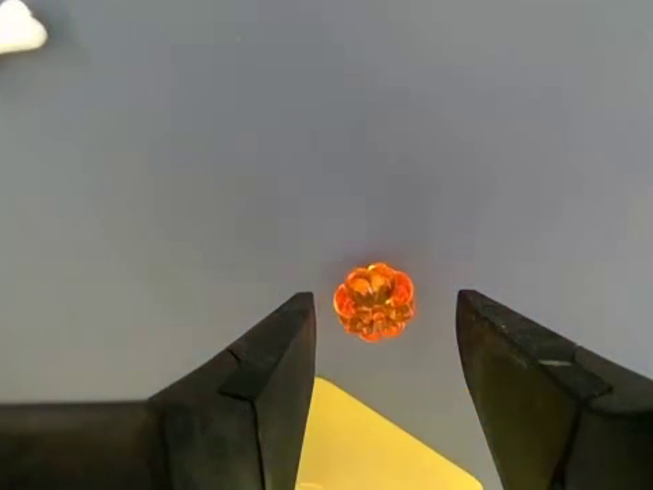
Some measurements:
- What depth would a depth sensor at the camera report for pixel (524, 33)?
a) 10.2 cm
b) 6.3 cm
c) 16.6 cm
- a)
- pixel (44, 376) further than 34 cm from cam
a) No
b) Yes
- a)
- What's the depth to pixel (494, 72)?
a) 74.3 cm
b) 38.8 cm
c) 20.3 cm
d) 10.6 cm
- d)
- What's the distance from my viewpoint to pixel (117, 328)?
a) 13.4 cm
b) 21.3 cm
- a)
